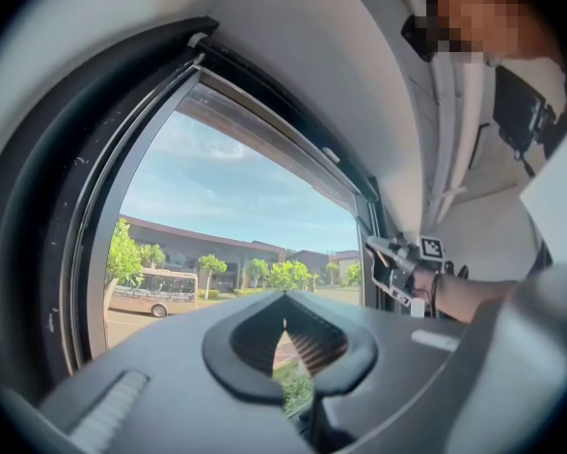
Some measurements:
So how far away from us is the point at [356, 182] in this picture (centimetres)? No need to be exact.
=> 48 centimetres
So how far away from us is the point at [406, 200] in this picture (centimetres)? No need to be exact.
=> 82 centimetres
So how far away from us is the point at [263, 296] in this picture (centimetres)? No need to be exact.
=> 9 centimetres
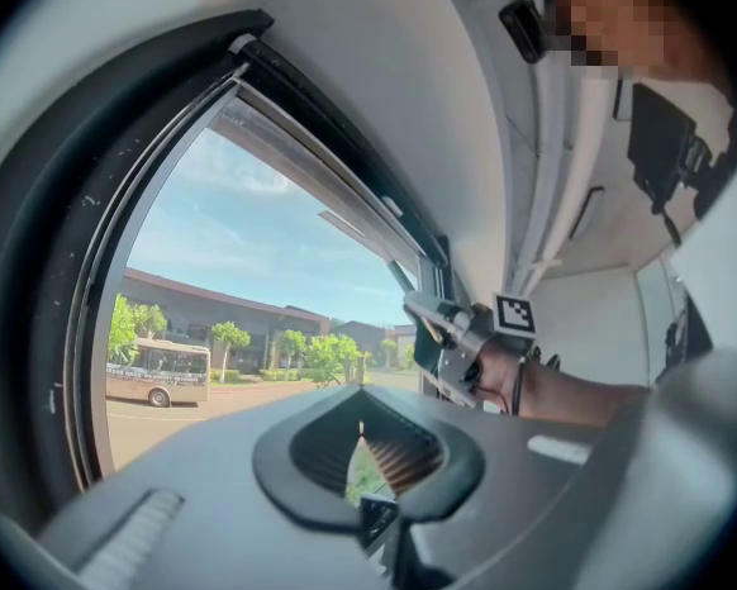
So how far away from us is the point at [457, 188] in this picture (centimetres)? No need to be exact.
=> 50 centimetres
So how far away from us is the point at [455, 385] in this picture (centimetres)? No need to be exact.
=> 23 centimetres
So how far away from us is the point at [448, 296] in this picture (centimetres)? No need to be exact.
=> 69 centimetres
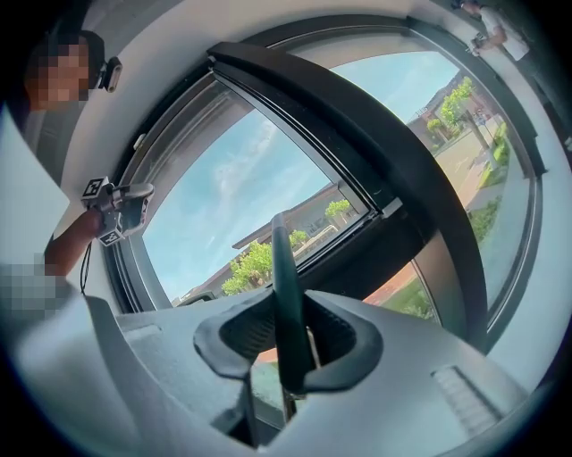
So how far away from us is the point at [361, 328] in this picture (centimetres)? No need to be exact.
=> 5 centimetres
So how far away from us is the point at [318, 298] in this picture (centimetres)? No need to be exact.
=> 9 centimetres
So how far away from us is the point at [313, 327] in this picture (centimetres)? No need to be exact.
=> 9 centimetres
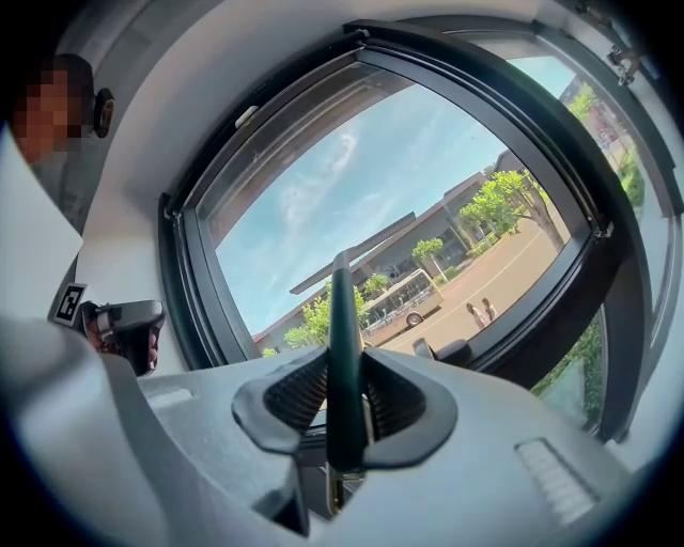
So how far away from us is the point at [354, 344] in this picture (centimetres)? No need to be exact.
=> 10 centimetres
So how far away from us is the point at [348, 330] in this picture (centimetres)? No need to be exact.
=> 11 centimetres
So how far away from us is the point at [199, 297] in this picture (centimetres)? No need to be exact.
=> 33 centimetres
